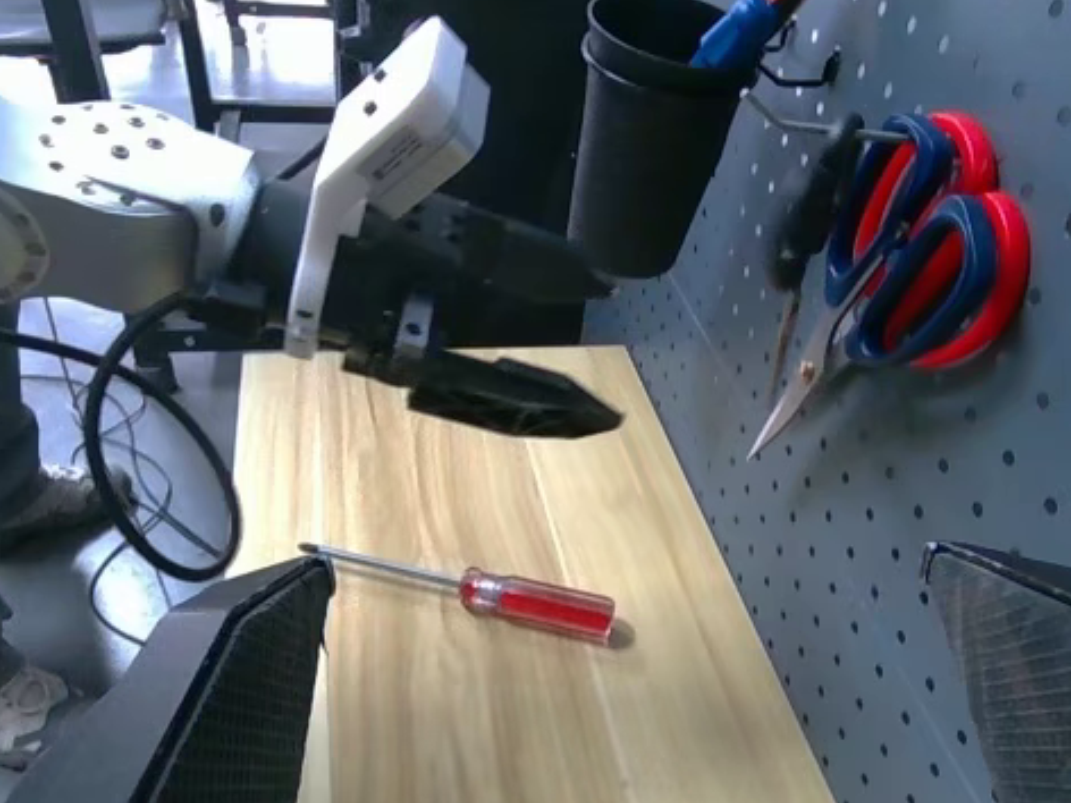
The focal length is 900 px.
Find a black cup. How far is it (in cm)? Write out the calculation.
Position in the image: (661, 112)
Edge pixels: (581, 130), (724, 141)
Apparent size = √((724 − 581)² + (141 − 130)²) = 143 px
Physical size ≈ 6.9 cm
Depth = focal length × physical size ÷ apparent size = 900 × 6.9 ÷ 143 = 43.4 cm
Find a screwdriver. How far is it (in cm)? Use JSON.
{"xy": [534, 604], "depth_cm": 48.5}
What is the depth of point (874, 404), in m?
0.378
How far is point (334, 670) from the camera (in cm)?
45.7
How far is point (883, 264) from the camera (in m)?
0.325
